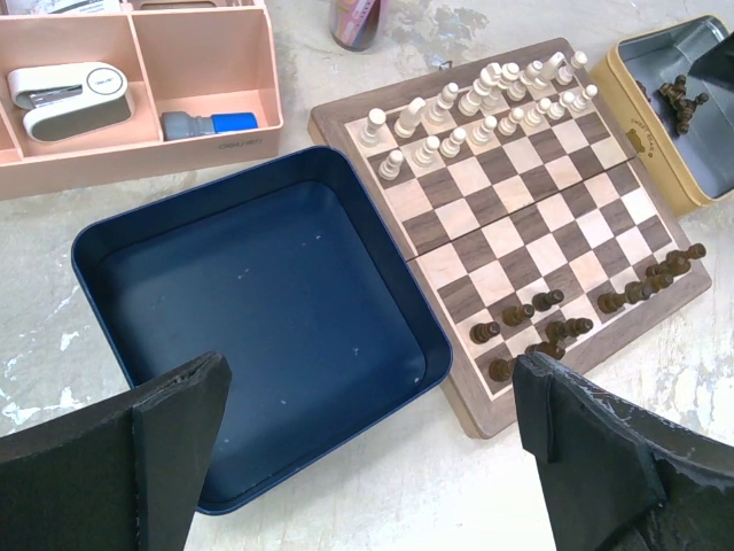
Question: Camera distance of the spot at pixel (82, 137) (inches)? No need to be exact.
Answer: approximately 13 in

Question: Camera distance of the spot at pixel (361, 301) (inches)? No need to be exact.
Answer: approximately 15 in

Question: Camera distance of the spot at pixel (343, 48) (inches)? No need to be exact.
Answer: approximately 18 in

Question: Camera distance of the spot at pixel (4, 245) (inches)? No need to be exact.
Answer: approximately 13 in

Question: Camera distance of the spot at pixel (645, 425) (inches)? No need to be exact.
Answer: approximately 3 in

Question: Camera distance of the spot at pixel (690, 52) (inches)? No need to be exact.
Answer: approximately 22 in

Question: Please estimate how far the spot at pixel (289, 398) lies from the spot at pixel (4, 245). (in inches) No need to be exact.
Answer: approximately 8 in

